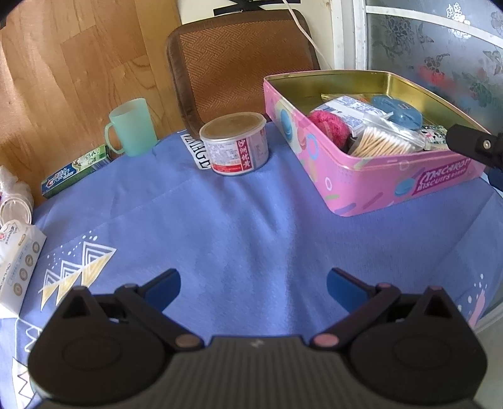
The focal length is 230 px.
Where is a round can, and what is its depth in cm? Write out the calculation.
Location: (234, 143)
Edge pixels: (206, 151), (266, 136)
Size in the image = sqrt((266 - 206)^2 + (151 - 136)^2) = 62 px
Physical size: about 7.5 cm
Distance = focal length * physical size / size in the image = 230 * 7.5 / 62 = 27.8 cm
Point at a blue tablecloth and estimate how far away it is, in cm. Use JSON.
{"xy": [239, 233], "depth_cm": 22.0}
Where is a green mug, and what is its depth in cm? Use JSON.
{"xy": [132, 127], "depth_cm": 36.8}
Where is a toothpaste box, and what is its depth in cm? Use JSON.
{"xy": [77, 171], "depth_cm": 37.7}
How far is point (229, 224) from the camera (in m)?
0.229
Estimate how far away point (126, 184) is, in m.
0.323
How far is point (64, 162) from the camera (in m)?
0.405
